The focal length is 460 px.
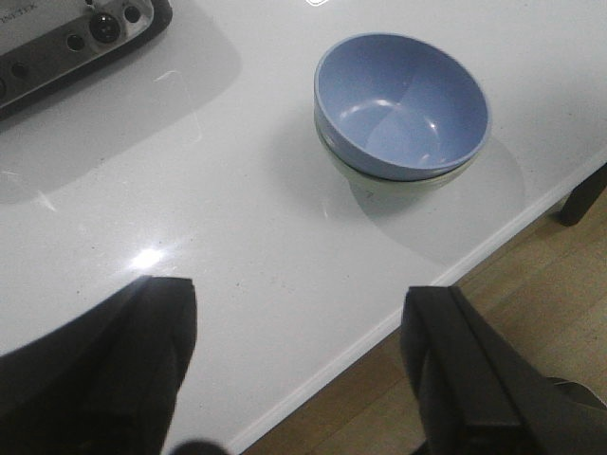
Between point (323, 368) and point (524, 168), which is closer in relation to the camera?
point (323, 368)

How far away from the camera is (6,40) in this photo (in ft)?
1.328

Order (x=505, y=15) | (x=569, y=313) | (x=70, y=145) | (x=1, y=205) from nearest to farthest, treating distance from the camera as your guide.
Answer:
(x=1, y=205) → (x=70, y=145) → (x=505, y=15) → (x=569, y=313)

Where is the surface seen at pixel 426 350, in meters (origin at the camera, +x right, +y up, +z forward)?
(0.024, -0.028, 0.091)

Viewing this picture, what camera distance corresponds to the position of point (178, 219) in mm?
390

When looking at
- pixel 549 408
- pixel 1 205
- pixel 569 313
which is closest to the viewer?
pixel 549 408

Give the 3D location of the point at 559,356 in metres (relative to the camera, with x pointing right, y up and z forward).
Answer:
(0.570, -0.337, 1.050)

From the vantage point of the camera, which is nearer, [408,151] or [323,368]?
[323,368]

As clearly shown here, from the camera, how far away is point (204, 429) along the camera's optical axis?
1.018 feet

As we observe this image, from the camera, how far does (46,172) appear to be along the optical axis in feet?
1.391

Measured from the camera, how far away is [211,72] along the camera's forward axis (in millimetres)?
469

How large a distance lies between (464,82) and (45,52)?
0.370m

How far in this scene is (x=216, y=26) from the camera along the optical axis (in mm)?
502

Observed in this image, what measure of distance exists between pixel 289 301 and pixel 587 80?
1.111 feet

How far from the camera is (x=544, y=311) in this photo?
1.101 metres

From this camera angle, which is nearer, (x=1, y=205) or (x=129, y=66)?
(x=1, y=205)

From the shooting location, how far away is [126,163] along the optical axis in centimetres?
42.2

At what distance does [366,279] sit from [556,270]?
3.219 ft

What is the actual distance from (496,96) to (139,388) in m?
0.427

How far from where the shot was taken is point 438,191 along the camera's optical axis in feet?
1.262

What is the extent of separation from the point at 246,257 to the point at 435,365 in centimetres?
29.2

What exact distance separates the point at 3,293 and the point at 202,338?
0.550 ft

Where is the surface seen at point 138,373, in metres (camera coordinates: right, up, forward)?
(-0.028, -0.028, 0.080)
